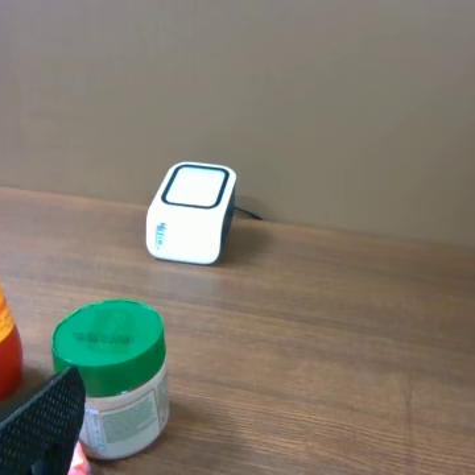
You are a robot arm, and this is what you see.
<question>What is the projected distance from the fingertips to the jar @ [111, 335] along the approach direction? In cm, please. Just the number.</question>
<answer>13.7</answer>
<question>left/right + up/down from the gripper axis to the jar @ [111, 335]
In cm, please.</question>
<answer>left by 10.9 and down by 9.1</answer>
